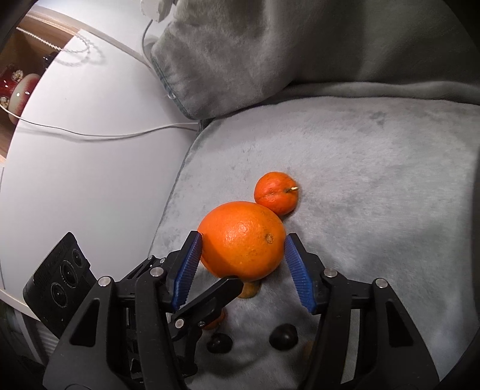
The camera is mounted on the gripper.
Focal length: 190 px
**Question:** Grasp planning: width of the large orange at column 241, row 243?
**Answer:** About 2.6 inches.

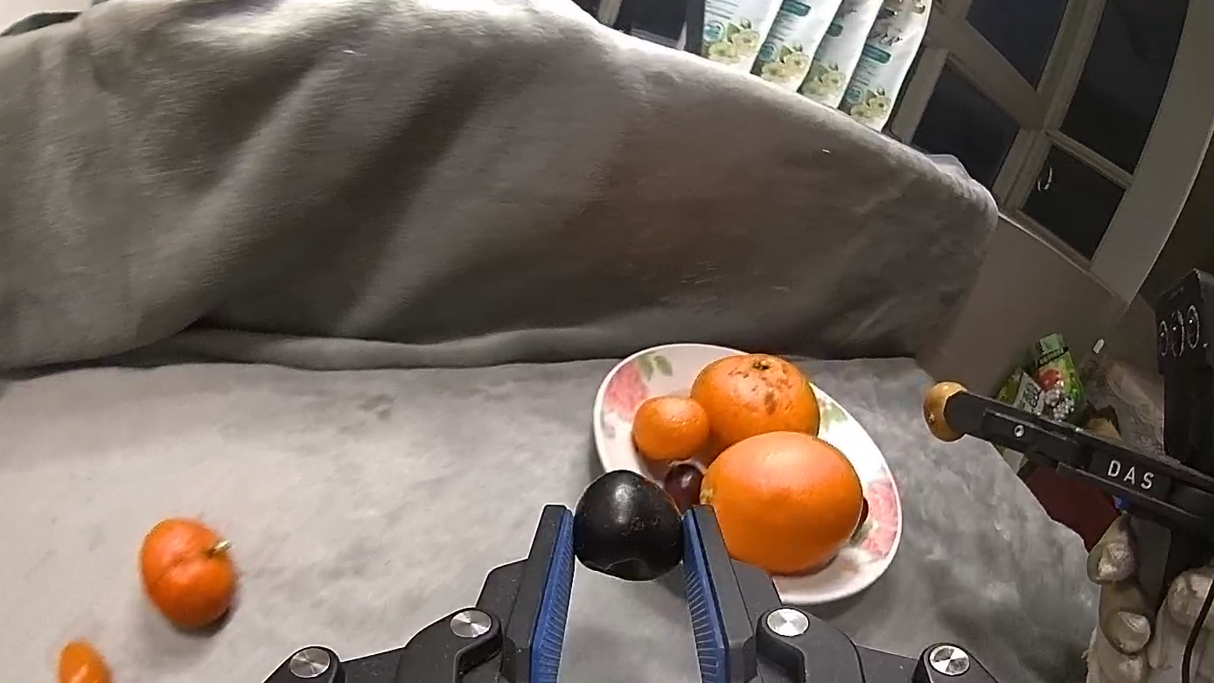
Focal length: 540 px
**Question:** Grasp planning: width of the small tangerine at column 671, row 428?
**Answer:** About 1.5 inches.

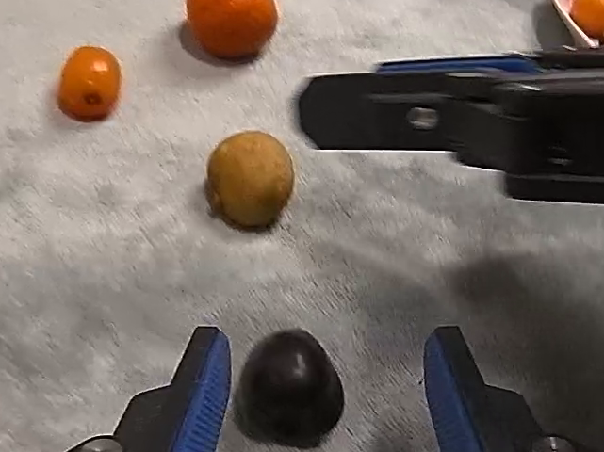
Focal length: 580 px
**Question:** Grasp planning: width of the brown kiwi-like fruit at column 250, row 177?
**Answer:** About 1.1 inches.

